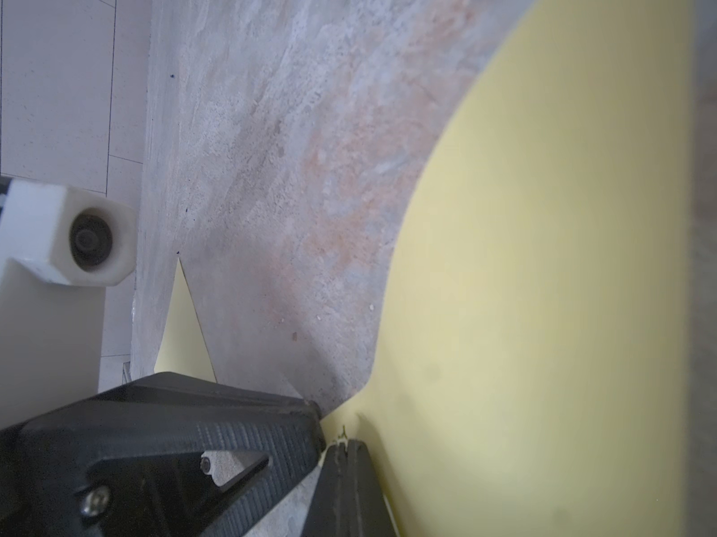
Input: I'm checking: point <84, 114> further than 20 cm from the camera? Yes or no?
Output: Yes
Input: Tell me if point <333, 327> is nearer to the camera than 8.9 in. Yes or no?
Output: Yes
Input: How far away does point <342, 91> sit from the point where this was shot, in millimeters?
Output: The camera sees point <342, 91> at a depth of 114 mm.
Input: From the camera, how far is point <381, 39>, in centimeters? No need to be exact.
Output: The distance from the camera to point <381, 39> is 10 cm.
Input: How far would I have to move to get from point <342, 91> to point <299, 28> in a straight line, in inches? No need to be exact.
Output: Measured in 3D, the distance from point <342, 91> to point <299, 28> is 2 in.
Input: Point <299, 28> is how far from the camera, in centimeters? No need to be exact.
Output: The distance between the lens and point <299, 28> is 14 cm.
